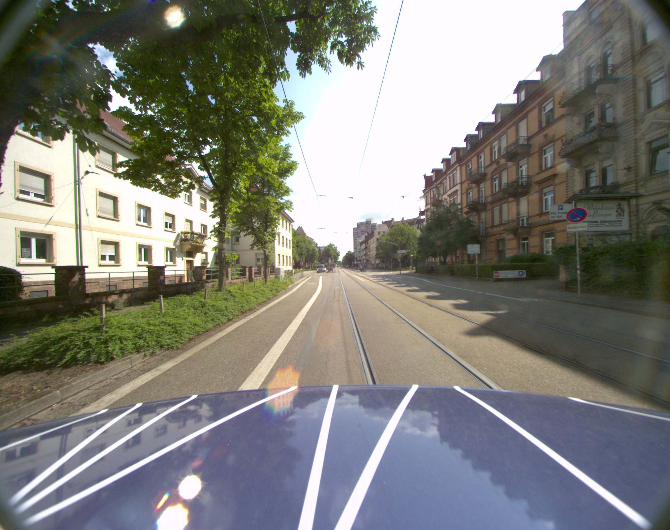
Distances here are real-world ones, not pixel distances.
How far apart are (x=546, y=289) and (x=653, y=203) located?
729 cm

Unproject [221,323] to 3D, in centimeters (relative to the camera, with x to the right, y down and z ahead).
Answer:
(-341, 164, 698)

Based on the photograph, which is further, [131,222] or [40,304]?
[131,222]

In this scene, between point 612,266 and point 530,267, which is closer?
point 612,266

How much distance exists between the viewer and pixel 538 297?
11263mm

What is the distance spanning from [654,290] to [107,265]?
2670 centimetres

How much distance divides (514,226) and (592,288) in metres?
14.9

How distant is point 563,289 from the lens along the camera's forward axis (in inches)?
467

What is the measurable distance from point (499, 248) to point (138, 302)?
1216 inches

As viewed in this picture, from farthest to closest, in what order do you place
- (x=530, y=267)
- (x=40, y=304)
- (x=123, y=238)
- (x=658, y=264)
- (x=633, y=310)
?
(x=530, y=267)
(x=123, y=238)
(x=658, y=264)
(x=633, y=310)
(x=40, y=304)

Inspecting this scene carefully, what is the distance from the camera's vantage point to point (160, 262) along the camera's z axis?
63.2 ft

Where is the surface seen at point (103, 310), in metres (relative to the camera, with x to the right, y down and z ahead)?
(-8.40, 1.53, 8.49)

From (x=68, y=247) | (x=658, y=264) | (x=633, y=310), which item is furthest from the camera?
(x=68, y=247)

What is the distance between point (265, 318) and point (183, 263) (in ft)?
61.4

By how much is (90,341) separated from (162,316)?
165 cm

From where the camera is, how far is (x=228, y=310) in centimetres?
785

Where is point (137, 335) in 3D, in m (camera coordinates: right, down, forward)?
(-3.80, 1.29, 4.49)

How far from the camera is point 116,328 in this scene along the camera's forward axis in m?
4.45

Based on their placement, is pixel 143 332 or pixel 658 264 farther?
pixel 658 264

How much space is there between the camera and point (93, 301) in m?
8.22

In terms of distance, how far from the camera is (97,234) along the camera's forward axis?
14231 mm

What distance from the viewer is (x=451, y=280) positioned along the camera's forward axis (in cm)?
2155

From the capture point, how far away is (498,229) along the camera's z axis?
83.7ft
